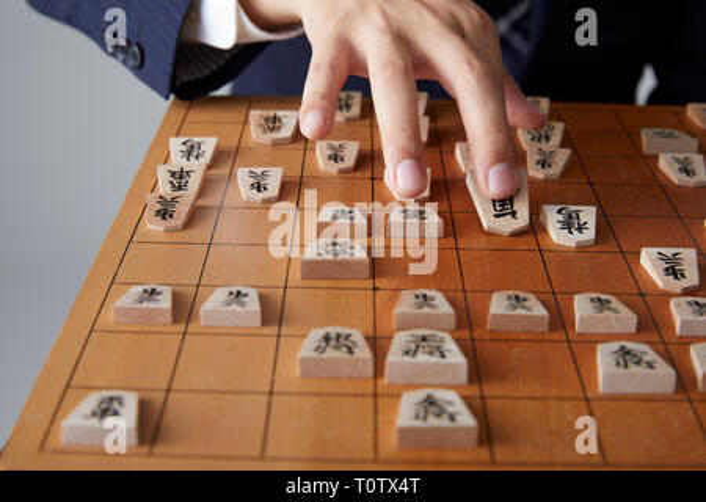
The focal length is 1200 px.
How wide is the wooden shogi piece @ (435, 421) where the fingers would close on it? Probably around 2.7 centimeters.
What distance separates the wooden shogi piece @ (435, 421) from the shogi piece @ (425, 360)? Approximately 2.9 centimeters.
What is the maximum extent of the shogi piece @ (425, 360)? I'd say 2.8 centimeters.
